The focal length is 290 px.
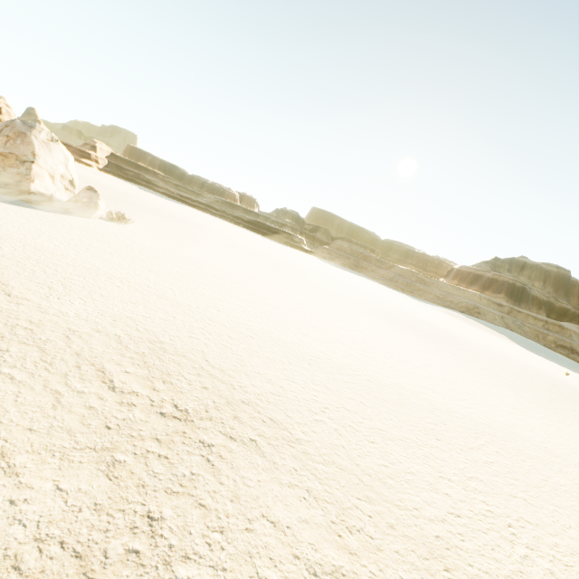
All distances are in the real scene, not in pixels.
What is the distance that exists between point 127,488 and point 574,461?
42.1 ft

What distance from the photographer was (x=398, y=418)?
7457mm

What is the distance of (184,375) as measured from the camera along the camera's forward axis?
18.6 ft

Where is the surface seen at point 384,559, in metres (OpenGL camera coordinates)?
(1.18, -3.36, -3.60)

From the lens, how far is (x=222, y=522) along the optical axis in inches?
129

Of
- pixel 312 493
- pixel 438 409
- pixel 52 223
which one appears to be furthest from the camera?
pixel 52 223

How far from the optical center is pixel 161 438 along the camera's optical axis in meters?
4.07

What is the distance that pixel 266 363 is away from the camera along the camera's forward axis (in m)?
7.61

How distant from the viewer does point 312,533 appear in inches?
141

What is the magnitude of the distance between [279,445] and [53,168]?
1960cm

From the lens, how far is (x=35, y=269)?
25.4 feet

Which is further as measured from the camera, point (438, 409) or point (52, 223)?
point (52, 223)

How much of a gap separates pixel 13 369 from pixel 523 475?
422 inches

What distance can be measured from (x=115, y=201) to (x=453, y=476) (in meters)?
36.4

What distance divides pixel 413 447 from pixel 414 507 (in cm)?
188

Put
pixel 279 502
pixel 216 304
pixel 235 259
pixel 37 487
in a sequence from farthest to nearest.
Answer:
pixel 235 259 > pixel 216 304 > pixel 279 502 > pixel 37 487

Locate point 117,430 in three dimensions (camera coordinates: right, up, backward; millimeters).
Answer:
(-2334, -1905, -3920)

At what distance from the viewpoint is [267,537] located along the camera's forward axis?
130 inches

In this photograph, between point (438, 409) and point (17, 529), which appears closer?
point (17, 529)

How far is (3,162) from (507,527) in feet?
76.1

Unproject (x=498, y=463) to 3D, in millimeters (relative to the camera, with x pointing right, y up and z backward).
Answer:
(5191, -4317, -7176)

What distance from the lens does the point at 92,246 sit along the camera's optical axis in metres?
11.8

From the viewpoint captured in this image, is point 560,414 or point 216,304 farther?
point 560,414
